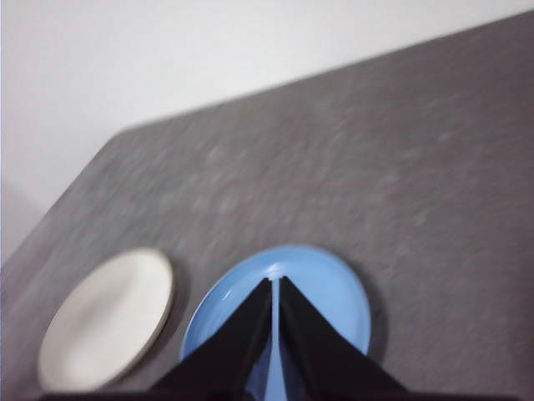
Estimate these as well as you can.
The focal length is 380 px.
Do you know how far the fingertips are from the blue plate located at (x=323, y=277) in cm? Reply in plain English. Answer: I'd put it at 28.4 cm.
